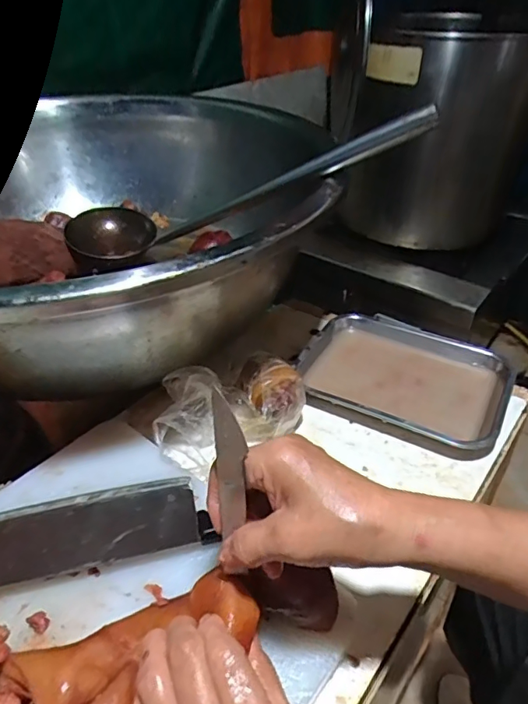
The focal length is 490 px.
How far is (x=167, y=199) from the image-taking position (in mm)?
920

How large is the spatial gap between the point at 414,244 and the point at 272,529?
3.930ft

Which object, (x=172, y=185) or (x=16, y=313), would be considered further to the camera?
(x=172, y=185)

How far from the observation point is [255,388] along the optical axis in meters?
0.54

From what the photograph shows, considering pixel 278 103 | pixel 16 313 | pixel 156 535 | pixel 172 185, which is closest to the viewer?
pixel 16 313

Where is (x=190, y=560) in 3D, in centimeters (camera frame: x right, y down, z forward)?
(-5.9, 16.8, 39.6)

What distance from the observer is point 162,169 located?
0.87 metres

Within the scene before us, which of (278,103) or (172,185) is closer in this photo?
(172,185)

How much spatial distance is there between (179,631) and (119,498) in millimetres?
183

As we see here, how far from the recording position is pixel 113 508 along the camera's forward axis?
445 mm

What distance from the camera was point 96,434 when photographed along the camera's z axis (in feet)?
1.72

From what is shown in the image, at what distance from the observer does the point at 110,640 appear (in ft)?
1.03

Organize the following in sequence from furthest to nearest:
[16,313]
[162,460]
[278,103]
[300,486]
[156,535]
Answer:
1. [278,103]
2. [162,460]
3. [156,535]
4. [16,313]
5. [300,486]

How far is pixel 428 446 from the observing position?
0.52m

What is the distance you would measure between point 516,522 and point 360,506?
0.10m

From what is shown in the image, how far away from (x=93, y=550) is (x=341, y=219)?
1.25 metres

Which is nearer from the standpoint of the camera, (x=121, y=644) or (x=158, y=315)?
(x=121, y=644)

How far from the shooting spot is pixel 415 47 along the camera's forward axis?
1.07m

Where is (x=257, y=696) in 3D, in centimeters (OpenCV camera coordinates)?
(-0.3, 18.1, 25.7)

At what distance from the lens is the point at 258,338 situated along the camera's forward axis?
0.68 metres

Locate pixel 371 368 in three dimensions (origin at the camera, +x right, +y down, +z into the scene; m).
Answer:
(0.136, 0.021, 0.621)

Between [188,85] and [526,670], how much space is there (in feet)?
4.88

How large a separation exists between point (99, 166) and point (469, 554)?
0.90m
